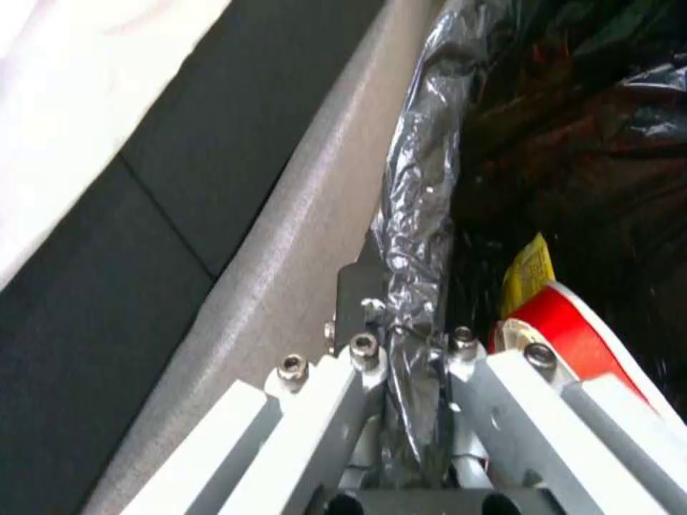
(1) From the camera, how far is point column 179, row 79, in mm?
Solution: Approximately 255 mm.
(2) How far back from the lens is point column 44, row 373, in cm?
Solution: Maybe 21.8 cm.
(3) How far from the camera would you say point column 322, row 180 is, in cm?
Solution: That's 38.2 cm.
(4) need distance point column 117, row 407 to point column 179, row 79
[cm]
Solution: Roughly 19.3 cm in a straight line.
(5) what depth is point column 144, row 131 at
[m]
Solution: Roughly 0.241 m from the viewpoint.
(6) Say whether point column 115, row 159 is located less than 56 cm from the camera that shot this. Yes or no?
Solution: yes
